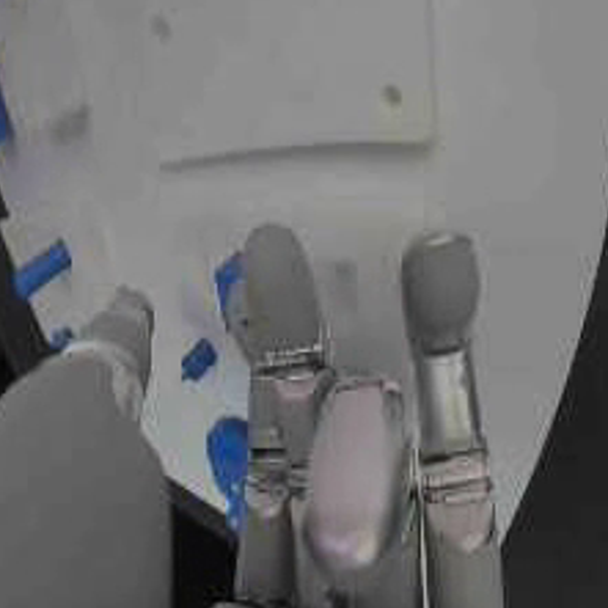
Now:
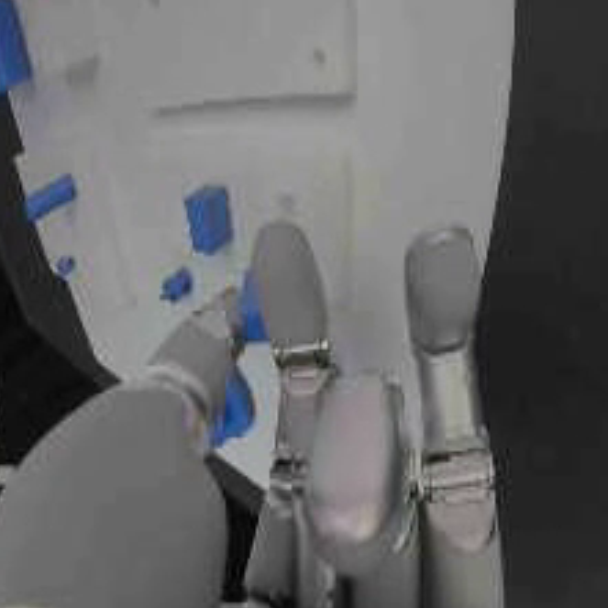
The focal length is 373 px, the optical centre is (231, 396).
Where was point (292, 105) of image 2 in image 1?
[351, 153]
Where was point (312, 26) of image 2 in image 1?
[382, 53]
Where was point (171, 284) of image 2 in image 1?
[191, 359]
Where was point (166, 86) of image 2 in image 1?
[182, 134]
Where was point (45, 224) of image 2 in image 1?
[39, 297]
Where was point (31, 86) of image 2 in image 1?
[12, 144]
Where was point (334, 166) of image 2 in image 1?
[410, 228]
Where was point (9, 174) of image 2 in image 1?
out of view
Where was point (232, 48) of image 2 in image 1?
[272, 82]
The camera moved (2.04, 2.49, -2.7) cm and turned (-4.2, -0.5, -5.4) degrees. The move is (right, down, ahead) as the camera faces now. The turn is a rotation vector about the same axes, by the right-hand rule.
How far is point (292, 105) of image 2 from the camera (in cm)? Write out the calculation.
Match in image 1: (351, 153)
Lens distortion: too large to triangulate
Depth ≈ 12.5 cm
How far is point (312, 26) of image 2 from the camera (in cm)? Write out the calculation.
Match in image 1: (382, 53)
Lens distortion: too large to triangulate
Depth ≈ 9.8 cm
